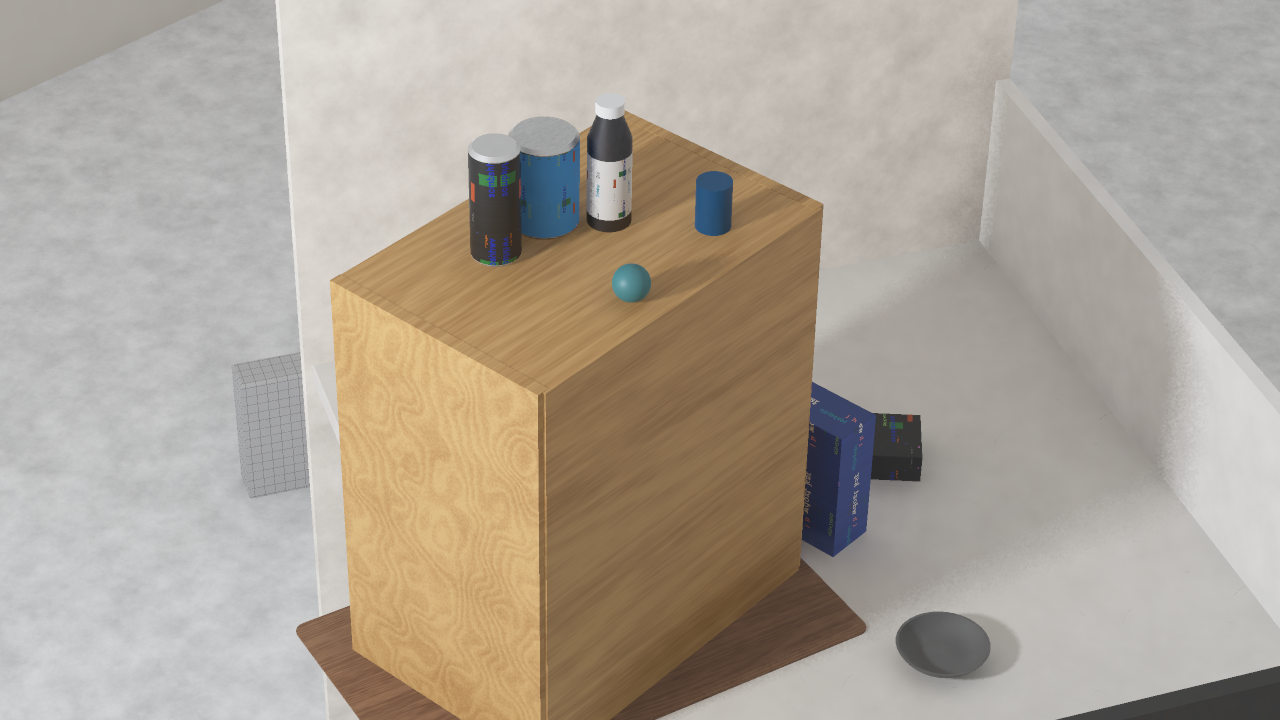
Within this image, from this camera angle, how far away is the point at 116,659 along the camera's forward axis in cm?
432.2

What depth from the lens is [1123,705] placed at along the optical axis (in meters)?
2.678

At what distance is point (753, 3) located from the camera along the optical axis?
137.72 inches

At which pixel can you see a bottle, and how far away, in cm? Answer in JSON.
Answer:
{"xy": [609, 166], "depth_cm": 289.2}

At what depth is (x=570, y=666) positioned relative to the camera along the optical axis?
116.93 inches

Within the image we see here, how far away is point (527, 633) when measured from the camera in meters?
2.916

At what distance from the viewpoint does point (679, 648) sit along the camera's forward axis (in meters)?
3.141

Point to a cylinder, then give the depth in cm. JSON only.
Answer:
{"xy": [713, 203], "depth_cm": 291.4}

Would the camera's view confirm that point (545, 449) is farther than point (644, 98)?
No

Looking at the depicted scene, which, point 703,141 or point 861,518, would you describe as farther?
point 703,141

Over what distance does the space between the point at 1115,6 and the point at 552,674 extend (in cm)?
341.9

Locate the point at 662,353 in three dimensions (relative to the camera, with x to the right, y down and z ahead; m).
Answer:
(0.023, -0.007, 2.854)

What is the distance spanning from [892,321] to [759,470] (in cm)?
63.7

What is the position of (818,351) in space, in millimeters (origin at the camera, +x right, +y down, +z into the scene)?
(231, -11, 3639)

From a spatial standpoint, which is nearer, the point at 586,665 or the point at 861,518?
the point at 586,665

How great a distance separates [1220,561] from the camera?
331.8cm

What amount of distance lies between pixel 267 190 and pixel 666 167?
96.45 inches

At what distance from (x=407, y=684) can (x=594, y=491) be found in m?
0.406

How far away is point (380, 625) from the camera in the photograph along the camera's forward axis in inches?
122.22
